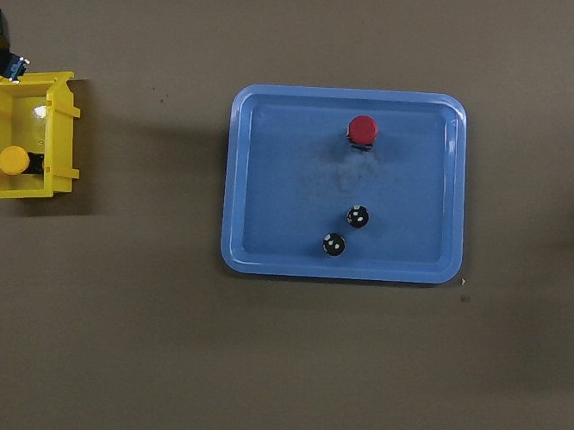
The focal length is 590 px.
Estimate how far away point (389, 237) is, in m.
0.843
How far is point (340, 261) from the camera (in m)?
0.819
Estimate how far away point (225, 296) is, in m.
0.837
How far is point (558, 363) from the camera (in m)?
0.822
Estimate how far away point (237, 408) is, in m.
0.816
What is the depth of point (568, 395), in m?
0.817
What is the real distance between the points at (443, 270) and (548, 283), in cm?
15.8
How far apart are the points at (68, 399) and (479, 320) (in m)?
0.579
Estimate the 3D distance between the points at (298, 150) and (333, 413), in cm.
36.9
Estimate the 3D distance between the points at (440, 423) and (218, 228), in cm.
41.1
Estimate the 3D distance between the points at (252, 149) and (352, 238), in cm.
19.2
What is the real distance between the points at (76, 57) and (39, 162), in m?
0.172
